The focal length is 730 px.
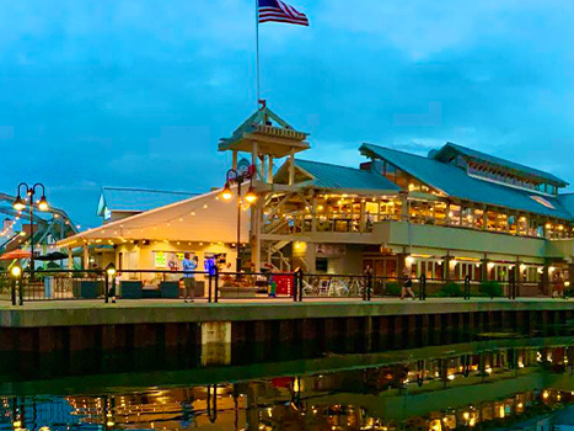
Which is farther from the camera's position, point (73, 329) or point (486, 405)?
point (73, 329)

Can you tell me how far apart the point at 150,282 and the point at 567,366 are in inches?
606

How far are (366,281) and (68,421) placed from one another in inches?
668

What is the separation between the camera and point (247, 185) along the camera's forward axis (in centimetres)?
3791

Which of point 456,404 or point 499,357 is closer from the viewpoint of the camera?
point 456,404

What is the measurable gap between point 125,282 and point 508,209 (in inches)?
1429

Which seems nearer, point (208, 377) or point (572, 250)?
point (208, 377)

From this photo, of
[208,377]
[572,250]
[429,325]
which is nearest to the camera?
[208,377]

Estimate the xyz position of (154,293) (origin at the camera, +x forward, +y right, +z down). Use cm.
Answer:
(2599, -472, 278)

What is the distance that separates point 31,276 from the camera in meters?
26.7

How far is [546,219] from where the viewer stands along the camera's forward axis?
60.1 meters

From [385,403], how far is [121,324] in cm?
905

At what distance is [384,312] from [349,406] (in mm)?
12639

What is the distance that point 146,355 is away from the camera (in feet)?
68.9

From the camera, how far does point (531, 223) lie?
58.1m

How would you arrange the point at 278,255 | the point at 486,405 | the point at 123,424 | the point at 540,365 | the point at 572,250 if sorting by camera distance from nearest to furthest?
the point at 123,424, the point at 486,405, the point at 540,365, the point at 278,255, the point at 572,250

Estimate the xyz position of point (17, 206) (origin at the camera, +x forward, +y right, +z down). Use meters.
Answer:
(26.95, -9.96, -0.34)

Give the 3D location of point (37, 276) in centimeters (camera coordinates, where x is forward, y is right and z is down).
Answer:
(2960, -1013, 247)

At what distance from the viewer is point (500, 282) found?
41220 mm

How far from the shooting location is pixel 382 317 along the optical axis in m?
28.6

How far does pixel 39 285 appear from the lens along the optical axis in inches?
1105

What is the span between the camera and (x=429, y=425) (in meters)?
13.6

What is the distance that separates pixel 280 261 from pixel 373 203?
26.2ft
